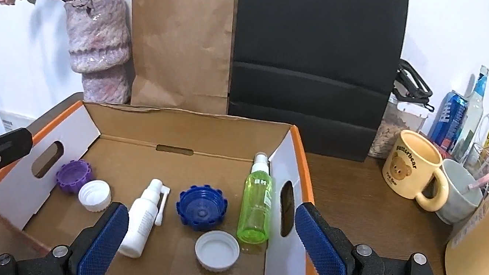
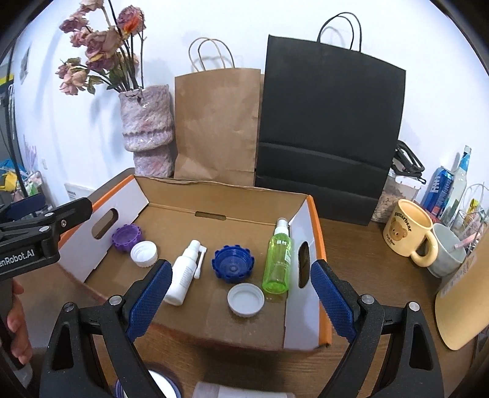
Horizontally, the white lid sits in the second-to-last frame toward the left.
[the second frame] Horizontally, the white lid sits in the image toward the left.
